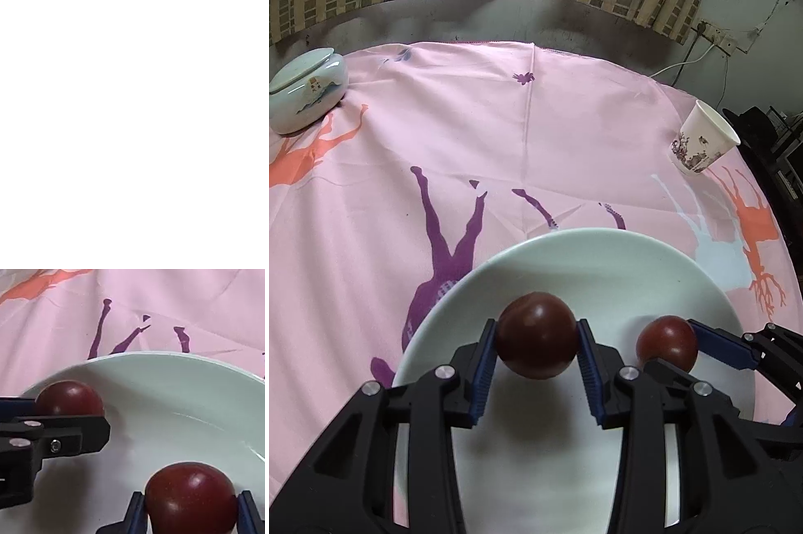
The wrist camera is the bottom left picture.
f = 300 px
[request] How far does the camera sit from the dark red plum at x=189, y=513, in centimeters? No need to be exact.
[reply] About 10cm.
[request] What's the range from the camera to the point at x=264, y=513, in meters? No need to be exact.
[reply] 0.13m from the camera.
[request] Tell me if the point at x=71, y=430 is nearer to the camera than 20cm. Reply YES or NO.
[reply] YES
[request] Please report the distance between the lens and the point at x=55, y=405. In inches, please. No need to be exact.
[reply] Estimated at 6in.
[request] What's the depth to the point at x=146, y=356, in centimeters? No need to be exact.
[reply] 18cm from the camera.
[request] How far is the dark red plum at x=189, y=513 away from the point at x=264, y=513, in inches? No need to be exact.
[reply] Somewhere around 2in.
